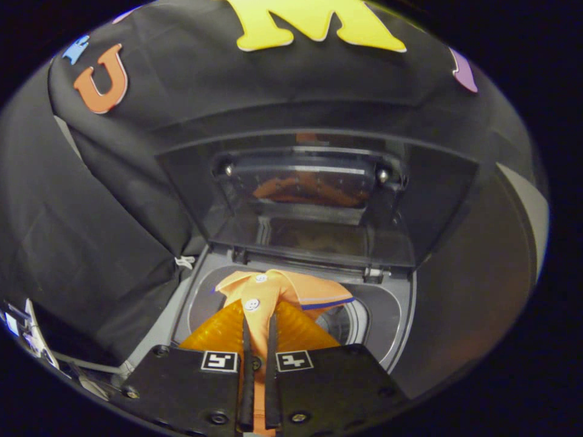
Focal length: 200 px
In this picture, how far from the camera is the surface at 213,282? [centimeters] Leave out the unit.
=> 28.8
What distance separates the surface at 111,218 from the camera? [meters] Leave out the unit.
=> 0.605
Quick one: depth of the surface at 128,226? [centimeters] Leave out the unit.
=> 69.9
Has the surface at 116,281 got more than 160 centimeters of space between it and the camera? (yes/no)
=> No
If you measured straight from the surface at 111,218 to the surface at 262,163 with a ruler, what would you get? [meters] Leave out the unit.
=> 0.893
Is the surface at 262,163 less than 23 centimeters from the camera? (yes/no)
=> Yes
